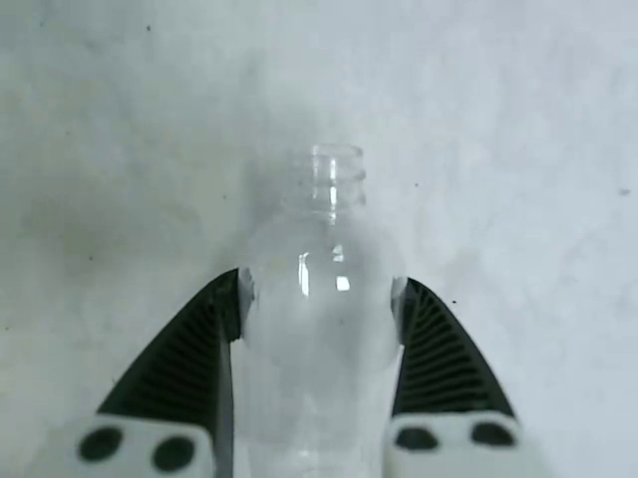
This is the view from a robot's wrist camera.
Estimate depth: the spot at pixel (155, 406). Answer in inches. Digits only. -> 3.3
please estimate depth for the spot at pixel (188, 122)
Answer in inches. Digits only. -> 5.2
How far is the spot at pixel (6, 340) from where the picture was taken (inches)? Digits only. -> 6.1
How far does the spot at pixel (149, 143) lie from the point of view of this shot (inches)? Digits only. -> 5.3
Depth to the spot at pixel (172, 150), please. Answer in inches. Digits only. -> 5.3
distance the spot at pixel (149, 143) and the spot at pixel (89, 219)
Answer in inches. Digits only. -> 1.2
At what distance from the camera does the spot at pixel (14, 231) appear (inches)? Digits only. -> 5.6
